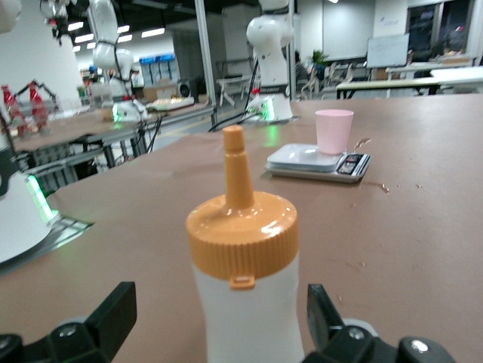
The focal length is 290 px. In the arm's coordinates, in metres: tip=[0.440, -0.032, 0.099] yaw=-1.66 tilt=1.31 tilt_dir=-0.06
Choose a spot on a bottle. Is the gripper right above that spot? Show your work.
Bottle: pixel (245, 303)
Spot straight below the gripper: (224, 289)
Error right in the picture ≈ 0.013 m
Error up in the picture ≈ -0.026 m
Picture right, in the arm's axes = (cos(yaw), sin(yaw)) = (cos(-1.66), sin(-1.66)) = (-0.089, -0.996)
Picture up, in the arm's axes = (-sin(yaw), cos(yaw)) = (0.996, -0.089)
Move = error right · picture right + error up · picture up = 0.013 · (-0.089, -0.996) + (-0.026) · (0.996, -0.089) = (-0.027, -0.011) m
Goal = tip + move = (0.440, -0.032) + (-0.027, -0.011) = (0.413, -0.043) m
Distance to move = √((-0.027)² + (-0.011)²) = 0.029 m
Lined up (within 0.02 m)? 0.029 ≥ 0.02, so no
